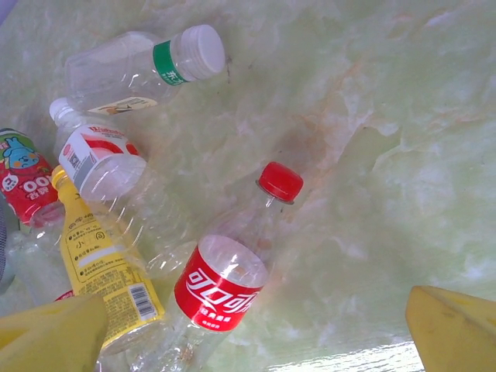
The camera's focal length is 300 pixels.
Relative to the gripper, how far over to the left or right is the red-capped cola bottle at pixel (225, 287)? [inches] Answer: Estimate: 0.8 inches to the left.
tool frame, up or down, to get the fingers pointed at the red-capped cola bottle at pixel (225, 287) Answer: It's down.
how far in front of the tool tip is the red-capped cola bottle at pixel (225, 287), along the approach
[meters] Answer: 0.095 meters ahead.
